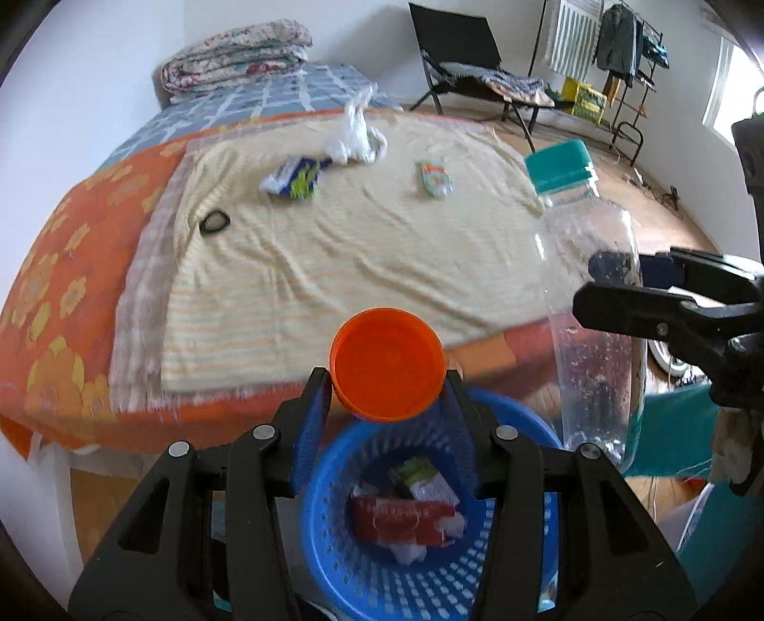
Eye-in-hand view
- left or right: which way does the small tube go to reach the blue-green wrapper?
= left
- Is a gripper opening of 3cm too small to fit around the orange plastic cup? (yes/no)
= yes
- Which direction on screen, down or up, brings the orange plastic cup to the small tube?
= up
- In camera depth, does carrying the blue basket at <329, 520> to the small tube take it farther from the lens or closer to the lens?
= farther
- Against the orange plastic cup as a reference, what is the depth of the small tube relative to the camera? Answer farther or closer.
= farther
